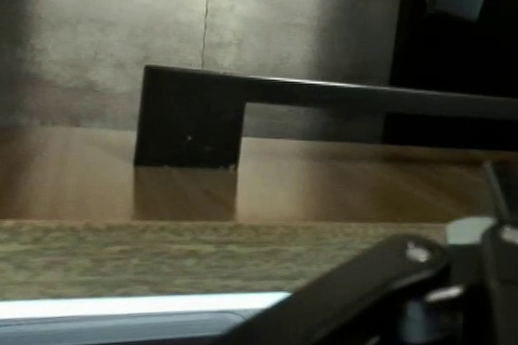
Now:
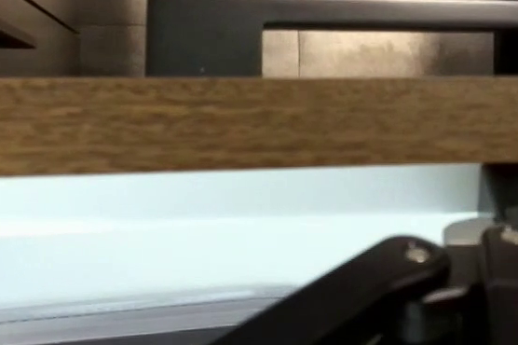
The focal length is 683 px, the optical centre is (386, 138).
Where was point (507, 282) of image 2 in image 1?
on the gripper
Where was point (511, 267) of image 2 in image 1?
on the gripper
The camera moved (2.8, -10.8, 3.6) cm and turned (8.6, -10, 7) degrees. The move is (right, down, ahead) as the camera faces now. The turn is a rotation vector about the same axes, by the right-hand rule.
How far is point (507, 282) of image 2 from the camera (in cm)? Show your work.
Same point in image 1: it moves with the camera, so can't triangulate
Estimated depth: about 10.6 cm
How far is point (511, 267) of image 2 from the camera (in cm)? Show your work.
Same point in image 1: it moves with the camera, so can't triangulate
Estimated depth: about 11.8 cm
